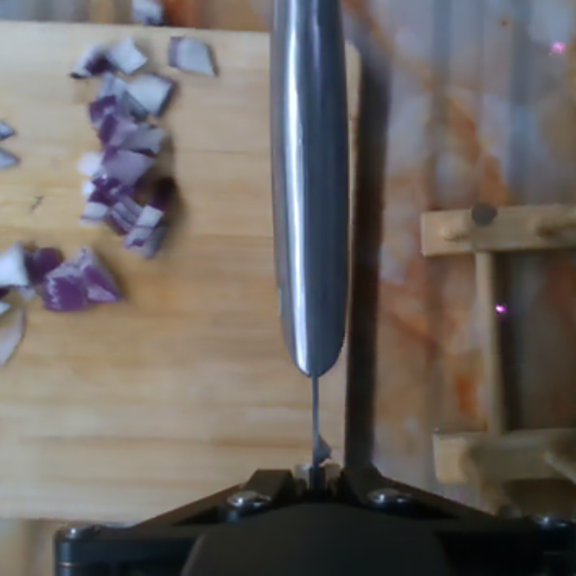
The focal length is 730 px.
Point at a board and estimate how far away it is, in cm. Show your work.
Position in the image: (147, 402)
Endpoints: (57, 25), (57, 518)
Span in the image = 518 - 25 = 493 px
Physical span: about 23.5 cm
Distance = focal length * physical span / span in the image = 730 * 23.5 / 493 = 34.8 cm
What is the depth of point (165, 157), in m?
0.350
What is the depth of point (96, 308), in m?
0.351
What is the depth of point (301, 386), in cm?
35.3
